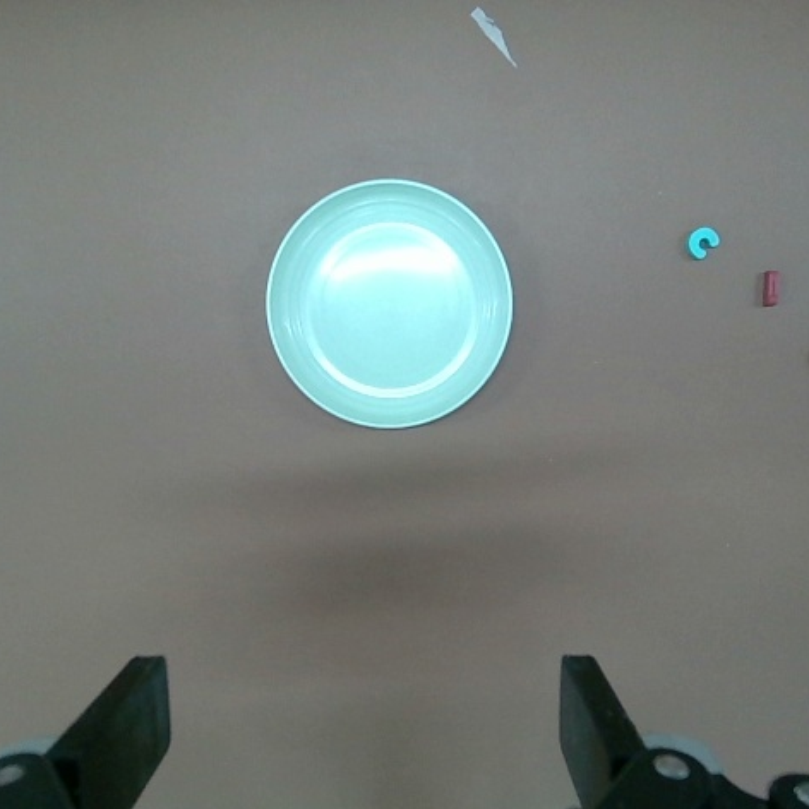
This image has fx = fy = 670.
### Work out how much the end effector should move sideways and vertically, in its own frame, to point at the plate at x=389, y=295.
0.5 centimetres to the left / 13.0 centimetres up.

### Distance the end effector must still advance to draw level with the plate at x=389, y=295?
About 39.8 centimetres.

